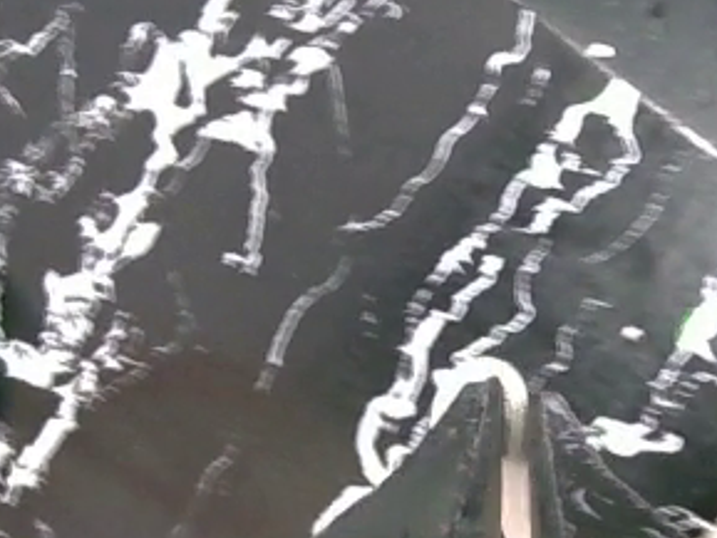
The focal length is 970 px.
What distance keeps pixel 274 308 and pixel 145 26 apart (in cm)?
11.1

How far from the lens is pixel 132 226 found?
0.356 m

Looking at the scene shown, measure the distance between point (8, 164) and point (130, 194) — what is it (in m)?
0.058

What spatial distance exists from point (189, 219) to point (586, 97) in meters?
0.144

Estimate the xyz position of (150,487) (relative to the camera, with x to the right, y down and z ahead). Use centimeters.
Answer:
(-7.1, 7.6, 35.0)

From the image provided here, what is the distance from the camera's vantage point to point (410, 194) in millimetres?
302

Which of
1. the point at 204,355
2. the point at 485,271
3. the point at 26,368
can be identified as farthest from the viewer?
the point at 26,368

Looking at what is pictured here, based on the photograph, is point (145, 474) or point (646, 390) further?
point (145, 474)

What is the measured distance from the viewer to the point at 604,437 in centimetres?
26.9

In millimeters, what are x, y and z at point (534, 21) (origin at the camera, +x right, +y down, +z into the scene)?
(52, -73, 282)

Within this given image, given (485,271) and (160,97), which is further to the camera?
(160,97)

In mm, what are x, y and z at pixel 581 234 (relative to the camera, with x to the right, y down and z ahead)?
(64, -10, 274)

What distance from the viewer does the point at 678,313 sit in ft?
0.851

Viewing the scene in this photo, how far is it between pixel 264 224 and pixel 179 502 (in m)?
0.100

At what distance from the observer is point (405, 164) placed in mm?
303

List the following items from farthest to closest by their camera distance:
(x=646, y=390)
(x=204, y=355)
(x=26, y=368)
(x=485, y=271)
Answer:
(x=26, y=368)
(x=204, y=355)
(x=485, y=271)
(x=646, y=390)

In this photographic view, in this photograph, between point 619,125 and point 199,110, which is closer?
point 619,125

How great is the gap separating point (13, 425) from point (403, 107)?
7.59 inches

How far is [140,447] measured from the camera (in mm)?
353

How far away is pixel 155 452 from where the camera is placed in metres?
0.349

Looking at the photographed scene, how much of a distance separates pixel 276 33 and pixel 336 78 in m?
0.028

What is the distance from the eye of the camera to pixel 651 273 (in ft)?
0.864

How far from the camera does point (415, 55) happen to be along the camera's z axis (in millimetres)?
302
